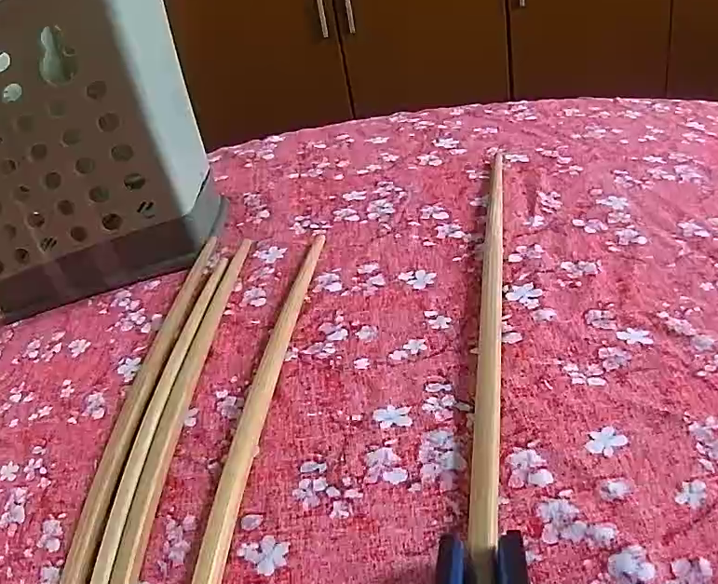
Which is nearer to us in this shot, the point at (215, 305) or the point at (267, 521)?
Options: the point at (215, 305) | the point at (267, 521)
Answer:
the point at (267, 521)
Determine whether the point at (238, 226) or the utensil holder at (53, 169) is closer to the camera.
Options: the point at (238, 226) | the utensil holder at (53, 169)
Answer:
the utensil holder at (53, 169)
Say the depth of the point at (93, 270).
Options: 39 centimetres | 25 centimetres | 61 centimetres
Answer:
25 centimetres
